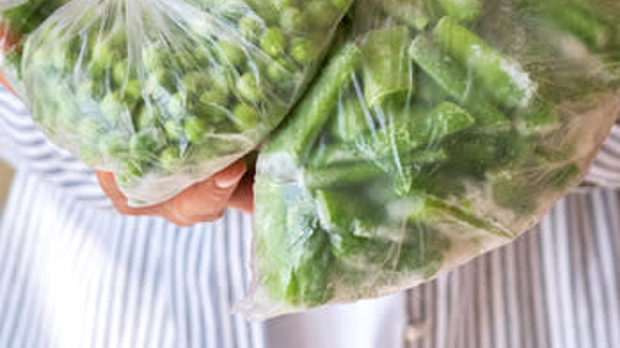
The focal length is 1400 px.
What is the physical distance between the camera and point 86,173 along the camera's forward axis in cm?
71

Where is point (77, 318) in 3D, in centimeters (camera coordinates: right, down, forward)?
(-13, 8, 78)

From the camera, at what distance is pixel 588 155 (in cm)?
56

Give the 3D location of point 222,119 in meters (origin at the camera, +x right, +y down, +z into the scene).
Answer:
(-0.03, -0.02, 0.53)

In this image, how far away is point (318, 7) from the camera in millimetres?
530

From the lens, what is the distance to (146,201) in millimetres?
562

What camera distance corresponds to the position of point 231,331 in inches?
28.7

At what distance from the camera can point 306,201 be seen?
528mm

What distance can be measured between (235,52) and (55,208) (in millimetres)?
302

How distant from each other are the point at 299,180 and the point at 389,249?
0.04m

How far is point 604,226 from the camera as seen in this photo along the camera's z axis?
75 cm

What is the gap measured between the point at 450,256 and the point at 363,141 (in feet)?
0.20

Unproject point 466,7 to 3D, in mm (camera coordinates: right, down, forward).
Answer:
(59, -63, 526)

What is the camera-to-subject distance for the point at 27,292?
0.81 m

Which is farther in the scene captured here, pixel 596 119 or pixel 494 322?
pixel 494 322

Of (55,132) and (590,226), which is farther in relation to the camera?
(590,226)

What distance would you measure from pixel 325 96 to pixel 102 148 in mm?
90

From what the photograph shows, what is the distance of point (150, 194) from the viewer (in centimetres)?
55

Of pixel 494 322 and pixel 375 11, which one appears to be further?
pixel 494 322

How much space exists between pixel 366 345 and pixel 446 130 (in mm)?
231
